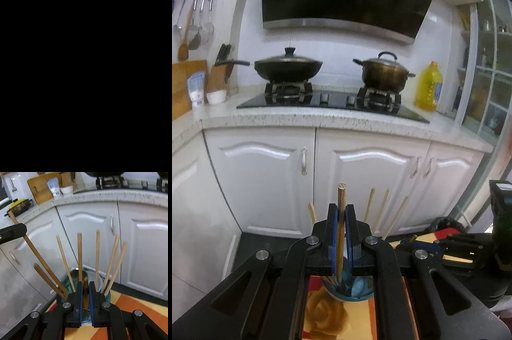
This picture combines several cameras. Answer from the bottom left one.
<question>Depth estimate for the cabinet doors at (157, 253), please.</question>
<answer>Roughly 0.43 meters</answer>
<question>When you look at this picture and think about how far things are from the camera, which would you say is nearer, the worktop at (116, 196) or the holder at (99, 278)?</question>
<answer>The holder</answer>
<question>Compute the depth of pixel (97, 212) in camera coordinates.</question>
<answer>Roughly 0.51 meters</answer>
